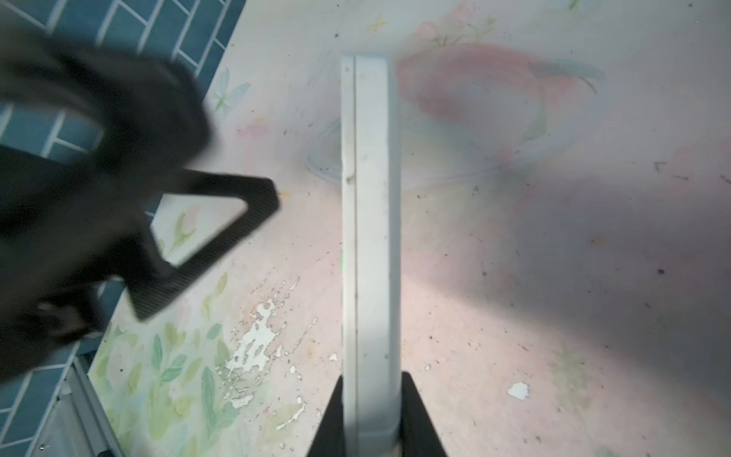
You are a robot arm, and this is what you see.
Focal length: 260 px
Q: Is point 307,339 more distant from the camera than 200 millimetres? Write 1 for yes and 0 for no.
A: 1
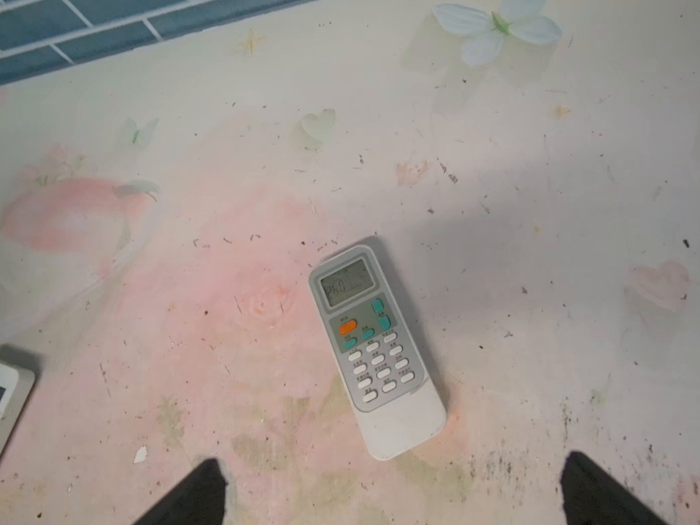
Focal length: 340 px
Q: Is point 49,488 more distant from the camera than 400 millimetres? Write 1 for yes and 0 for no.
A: 0
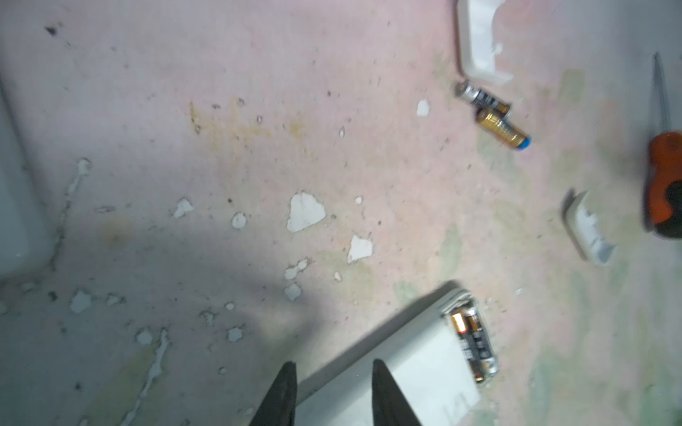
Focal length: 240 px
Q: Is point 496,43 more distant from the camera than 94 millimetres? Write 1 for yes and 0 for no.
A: 1
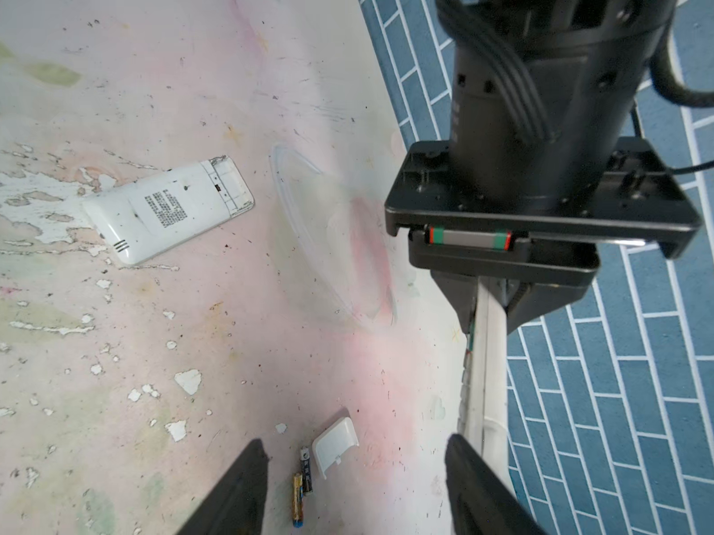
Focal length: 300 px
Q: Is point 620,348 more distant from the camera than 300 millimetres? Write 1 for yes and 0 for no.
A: 1
